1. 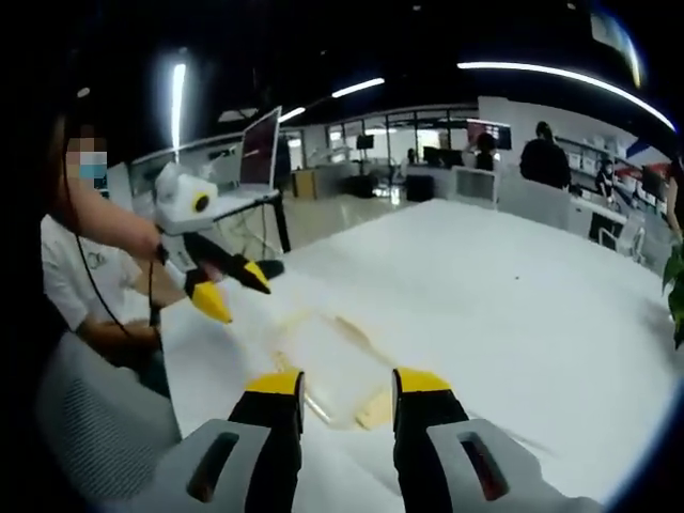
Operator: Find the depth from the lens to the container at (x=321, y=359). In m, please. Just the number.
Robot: 0.27
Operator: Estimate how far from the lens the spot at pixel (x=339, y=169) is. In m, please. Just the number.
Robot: 4.64
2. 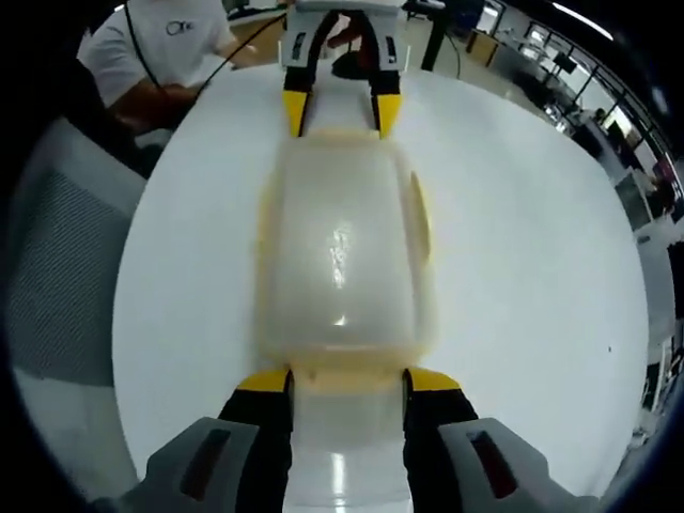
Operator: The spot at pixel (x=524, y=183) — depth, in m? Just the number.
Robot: 0.19
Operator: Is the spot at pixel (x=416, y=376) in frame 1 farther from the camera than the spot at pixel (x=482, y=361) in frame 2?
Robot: no
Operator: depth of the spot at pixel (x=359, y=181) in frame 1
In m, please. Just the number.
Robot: 4.64
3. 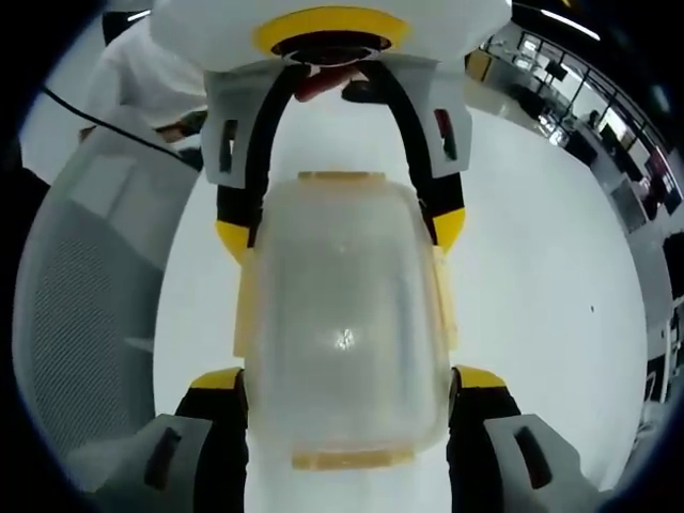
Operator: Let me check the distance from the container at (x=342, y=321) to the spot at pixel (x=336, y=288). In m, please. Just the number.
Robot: 0.03
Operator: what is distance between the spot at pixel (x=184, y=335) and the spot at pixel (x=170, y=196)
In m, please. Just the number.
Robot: 0.18
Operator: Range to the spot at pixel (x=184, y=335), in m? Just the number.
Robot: 0.17
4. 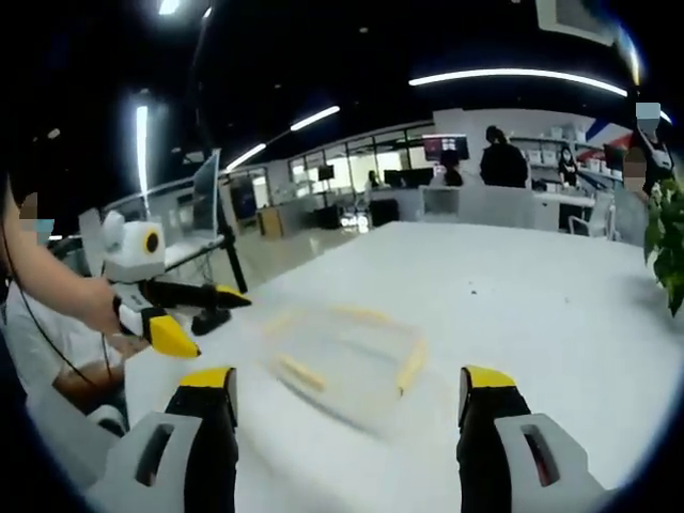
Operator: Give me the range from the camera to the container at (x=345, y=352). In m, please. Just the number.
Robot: 0.31
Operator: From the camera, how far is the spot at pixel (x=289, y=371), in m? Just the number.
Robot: 0.29
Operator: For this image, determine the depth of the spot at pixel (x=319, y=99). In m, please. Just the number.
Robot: 3.53
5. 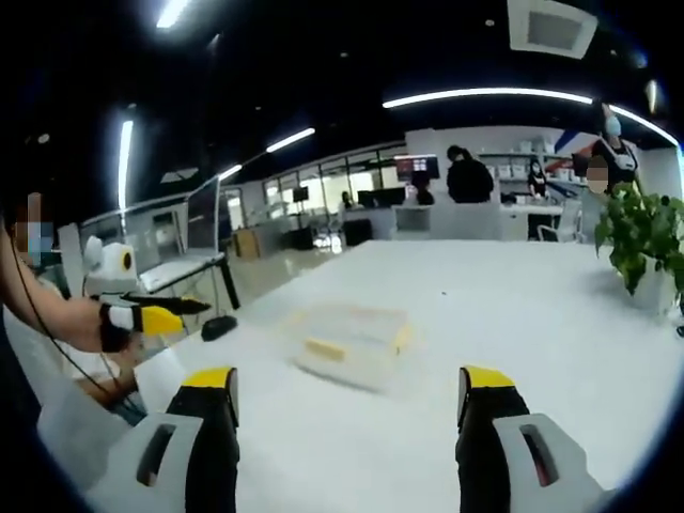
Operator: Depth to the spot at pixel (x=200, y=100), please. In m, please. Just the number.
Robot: 1.84
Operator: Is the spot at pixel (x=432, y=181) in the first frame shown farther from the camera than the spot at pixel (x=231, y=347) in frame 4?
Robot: yes
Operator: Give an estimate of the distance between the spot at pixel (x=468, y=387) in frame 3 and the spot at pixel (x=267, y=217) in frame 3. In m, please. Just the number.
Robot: 0.19
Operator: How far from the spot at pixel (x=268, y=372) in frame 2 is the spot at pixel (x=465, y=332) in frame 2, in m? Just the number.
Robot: 0.13
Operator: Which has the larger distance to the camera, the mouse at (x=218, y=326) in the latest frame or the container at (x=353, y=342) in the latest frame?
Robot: mouse
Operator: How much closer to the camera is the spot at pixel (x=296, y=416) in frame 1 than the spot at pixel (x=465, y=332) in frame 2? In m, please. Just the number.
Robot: 0.07
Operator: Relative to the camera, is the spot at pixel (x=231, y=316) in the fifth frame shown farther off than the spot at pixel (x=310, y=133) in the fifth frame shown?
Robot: no
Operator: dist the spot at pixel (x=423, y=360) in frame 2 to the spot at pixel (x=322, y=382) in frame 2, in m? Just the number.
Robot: 0.06
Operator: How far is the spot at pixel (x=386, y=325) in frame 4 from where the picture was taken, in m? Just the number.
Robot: 0.35
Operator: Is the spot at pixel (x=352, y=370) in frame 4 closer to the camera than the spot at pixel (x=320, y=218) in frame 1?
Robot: yes
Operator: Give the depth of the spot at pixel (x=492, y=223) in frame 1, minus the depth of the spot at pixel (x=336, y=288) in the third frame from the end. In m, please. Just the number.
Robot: 0.51
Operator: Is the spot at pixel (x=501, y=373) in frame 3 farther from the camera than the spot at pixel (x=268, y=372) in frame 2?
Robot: yes
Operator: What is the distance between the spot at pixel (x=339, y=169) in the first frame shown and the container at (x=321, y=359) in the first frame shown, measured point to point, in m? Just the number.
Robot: 4.88
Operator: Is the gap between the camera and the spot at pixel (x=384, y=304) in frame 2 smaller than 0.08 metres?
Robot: no
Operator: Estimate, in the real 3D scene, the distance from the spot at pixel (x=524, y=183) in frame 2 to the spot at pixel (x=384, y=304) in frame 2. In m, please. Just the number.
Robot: 0.23
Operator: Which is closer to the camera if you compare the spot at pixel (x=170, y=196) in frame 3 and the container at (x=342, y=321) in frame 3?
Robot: container at (x=342, y=321) in frame 3
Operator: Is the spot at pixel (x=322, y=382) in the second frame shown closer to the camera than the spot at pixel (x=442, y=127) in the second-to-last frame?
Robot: yes
